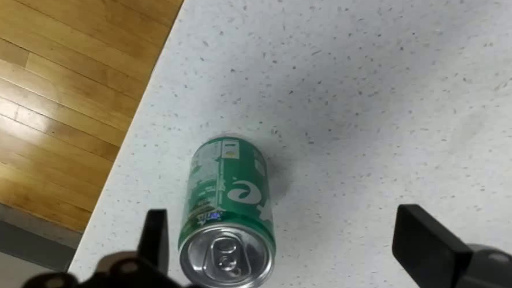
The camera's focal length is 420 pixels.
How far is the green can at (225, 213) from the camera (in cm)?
24.8
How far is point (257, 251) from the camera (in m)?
0.23
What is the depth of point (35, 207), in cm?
147.1
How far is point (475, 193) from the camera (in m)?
0.33
